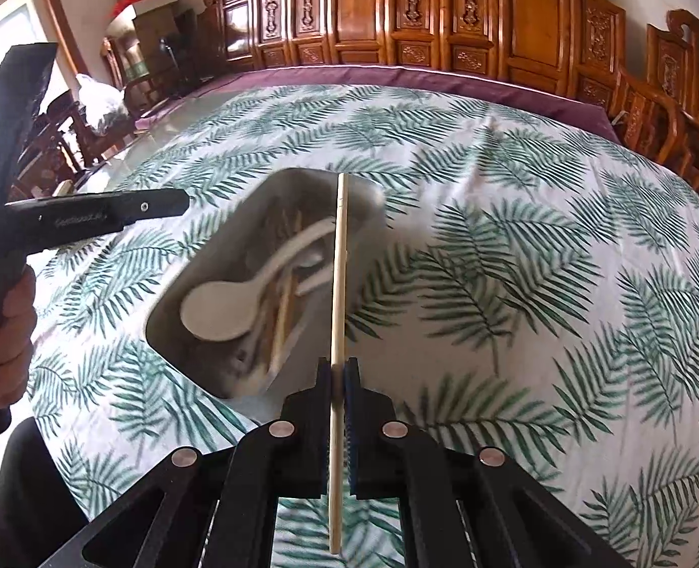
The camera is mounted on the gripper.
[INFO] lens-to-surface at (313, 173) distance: 284 millimetres
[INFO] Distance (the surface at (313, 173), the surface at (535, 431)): 288 millimetres
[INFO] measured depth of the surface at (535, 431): 171 millimetres
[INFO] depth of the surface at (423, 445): 72 millimetres
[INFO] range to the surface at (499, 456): 65 millimetres
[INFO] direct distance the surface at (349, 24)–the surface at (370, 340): 1367 millimetres
